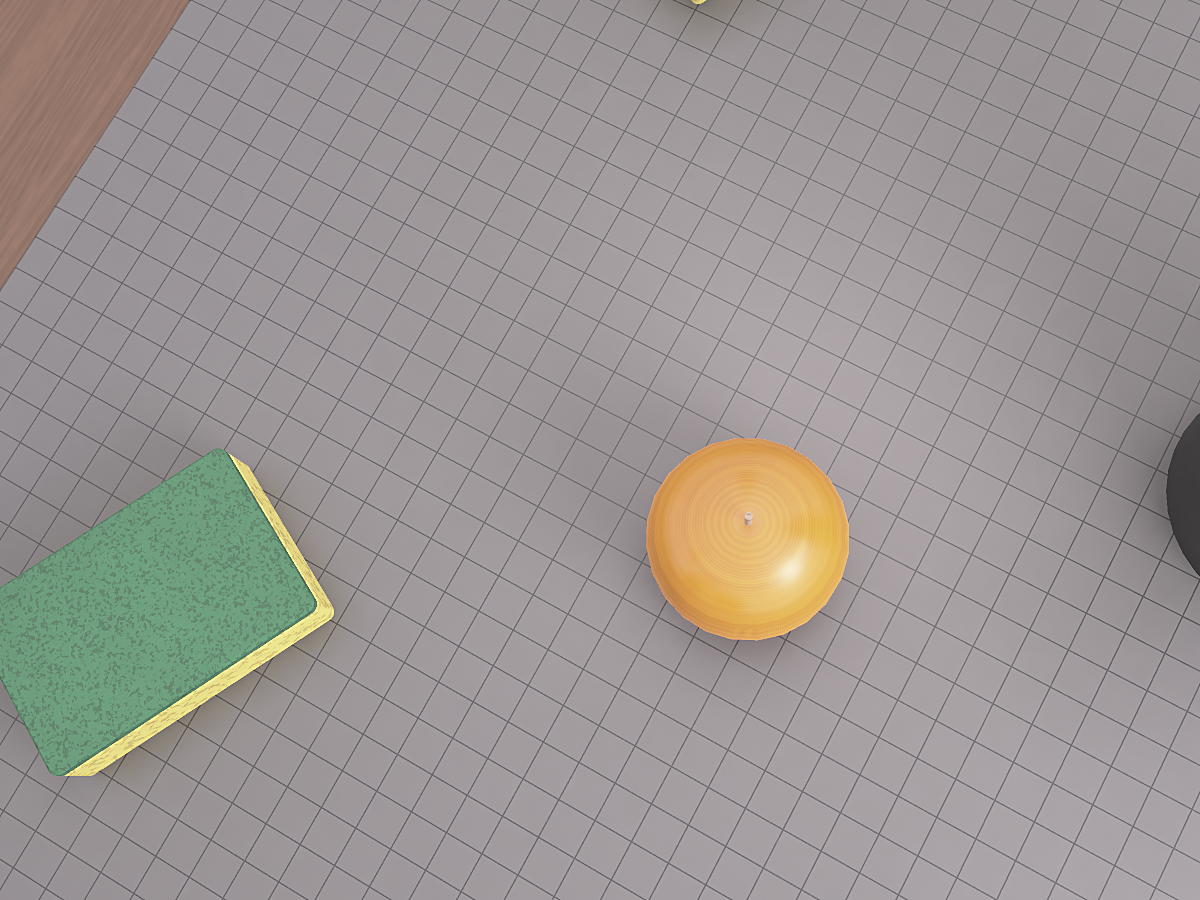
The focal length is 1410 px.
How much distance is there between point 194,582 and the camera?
0.491 m

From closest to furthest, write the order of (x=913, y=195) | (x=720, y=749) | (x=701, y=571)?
(x=701, y=571) → (x=720, y=749) → (x=913, y=195)

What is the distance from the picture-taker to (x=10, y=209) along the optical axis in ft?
4.537

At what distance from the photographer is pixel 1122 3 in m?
0.541

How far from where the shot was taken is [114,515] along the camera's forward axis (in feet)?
1.638

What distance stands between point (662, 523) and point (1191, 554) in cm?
18.6

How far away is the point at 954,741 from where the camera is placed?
48.5cm

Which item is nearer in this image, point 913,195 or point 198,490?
point 198,490

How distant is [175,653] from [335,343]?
0.428ft

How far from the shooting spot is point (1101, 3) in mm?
542

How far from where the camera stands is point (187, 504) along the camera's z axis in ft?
1.633

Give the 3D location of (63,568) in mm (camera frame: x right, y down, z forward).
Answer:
(-189, 42, 496)

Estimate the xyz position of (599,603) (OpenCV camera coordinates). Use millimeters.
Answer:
(0, 55, 506)

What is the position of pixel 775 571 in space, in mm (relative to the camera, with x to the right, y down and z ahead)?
(55, 38, 444)

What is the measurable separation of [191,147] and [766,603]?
11.69 inches

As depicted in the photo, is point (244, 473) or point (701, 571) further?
point (244, 473)

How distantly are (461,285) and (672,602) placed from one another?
0.507 ft

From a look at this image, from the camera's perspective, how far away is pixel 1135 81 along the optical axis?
1.751ft

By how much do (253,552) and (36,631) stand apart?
0.081 metres

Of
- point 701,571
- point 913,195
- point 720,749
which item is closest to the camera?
point 701,571

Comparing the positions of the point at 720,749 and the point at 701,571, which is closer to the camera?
the point at 701,571

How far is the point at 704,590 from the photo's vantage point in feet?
1.477

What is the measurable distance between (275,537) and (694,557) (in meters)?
0.150
